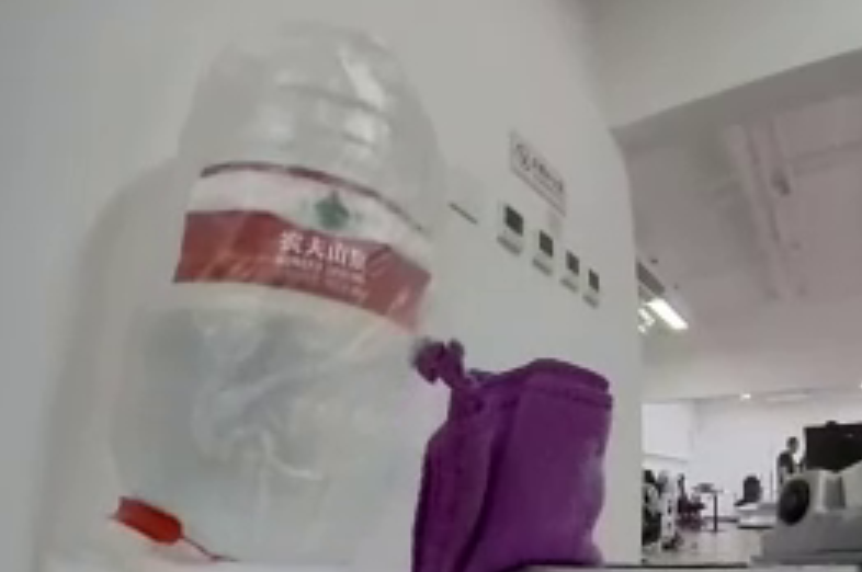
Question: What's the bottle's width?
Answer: roughly 18.6 centimetres

